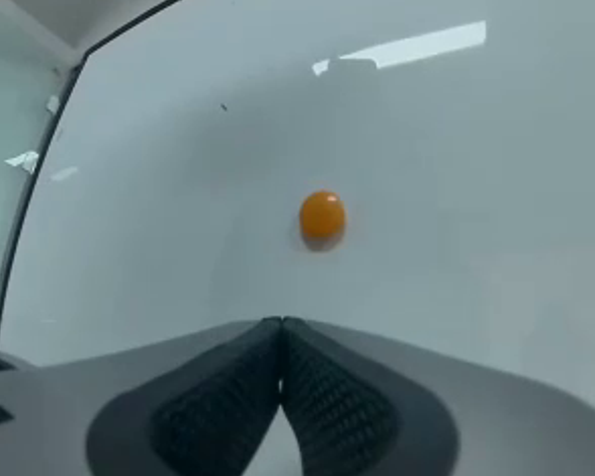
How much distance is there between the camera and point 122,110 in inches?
13.39

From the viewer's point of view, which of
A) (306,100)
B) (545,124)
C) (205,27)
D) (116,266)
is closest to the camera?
(545,124)

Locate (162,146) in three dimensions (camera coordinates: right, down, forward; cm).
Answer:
(-13.8, -8.9, 28.4)

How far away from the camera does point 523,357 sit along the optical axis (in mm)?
140

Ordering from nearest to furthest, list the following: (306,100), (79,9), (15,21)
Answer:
(306,100) → (15,21) → (79,9)

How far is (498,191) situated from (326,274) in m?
0.113

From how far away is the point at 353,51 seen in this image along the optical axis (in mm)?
213

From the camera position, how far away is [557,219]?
0.468 feet

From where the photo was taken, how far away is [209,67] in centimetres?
28.3

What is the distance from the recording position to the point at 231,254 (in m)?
0.223

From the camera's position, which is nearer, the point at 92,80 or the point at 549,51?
the point at 549,51

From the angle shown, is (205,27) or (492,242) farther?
(205,27)

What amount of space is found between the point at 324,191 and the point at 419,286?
81 millimetres

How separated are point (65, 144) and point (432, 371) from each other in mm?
543

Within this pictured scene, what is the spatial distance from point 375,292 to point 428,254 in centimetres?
3.7

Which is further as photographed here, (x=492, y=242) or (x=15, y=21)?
(x=15, y=21)

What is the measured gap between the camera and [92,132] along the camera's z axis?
36.4 cm

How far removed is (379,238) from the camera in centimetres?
18.3

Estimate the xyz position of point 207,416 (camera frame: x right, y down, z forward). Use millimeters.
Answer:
(-25, 52, 83)

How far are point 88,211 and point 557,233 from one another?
1.407ft

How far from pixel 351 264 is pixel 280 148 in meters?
0.101

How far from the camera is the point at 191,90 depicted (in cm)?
28.6

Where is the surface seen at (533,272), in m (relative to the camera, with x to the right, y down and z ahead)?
(0.125, 0.023, 0.145)
